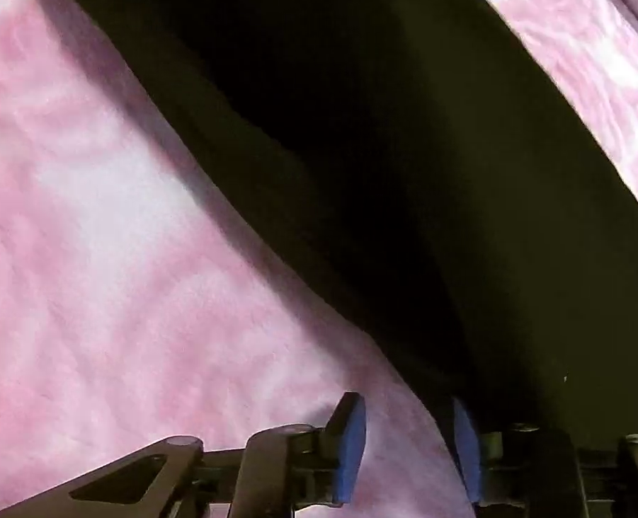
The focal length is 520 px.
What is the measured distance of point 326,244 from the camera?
0.153m

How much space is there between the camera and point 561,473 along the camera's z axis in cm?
7.2

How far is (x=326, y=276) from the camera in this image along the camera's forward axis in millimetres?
154

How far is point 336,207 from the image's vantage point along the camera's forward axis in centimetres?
15.3
